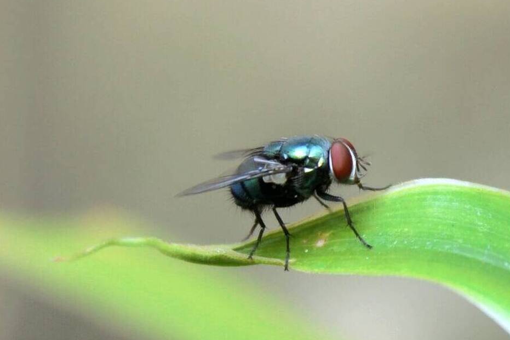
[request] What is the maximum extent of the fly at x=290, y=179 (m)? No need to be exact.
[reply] Around 0.01 m.
